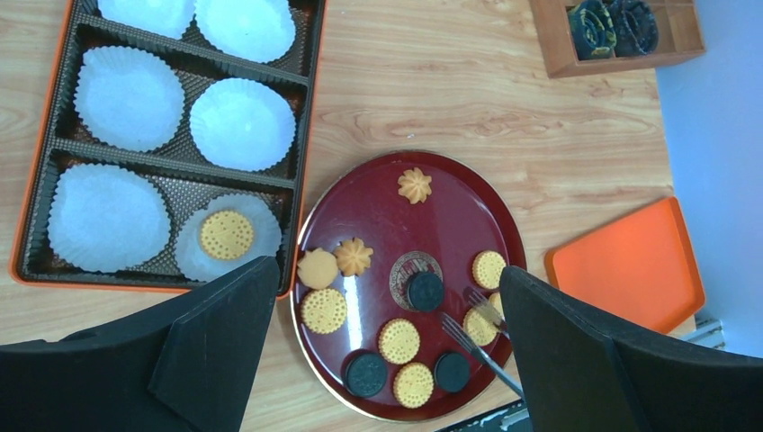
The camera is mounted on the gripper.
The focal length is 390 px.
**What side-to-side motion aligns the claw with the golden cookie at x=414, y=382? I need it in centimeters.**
Right 2.9 cm

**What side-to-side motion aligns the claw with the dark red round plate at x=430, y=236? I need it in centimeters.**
Right 4.8 cm

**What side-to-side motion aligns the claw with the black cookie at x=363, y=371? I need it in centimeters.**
Left 2.6 cm

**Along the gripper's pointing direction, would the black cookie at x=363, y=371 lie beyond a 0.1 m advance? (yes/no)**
No

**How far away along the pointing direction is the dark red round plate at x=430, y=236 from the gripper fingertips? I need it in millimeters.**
~206 mm

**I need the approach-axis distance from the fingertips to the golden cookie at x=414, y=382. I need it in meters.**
~0.058 m

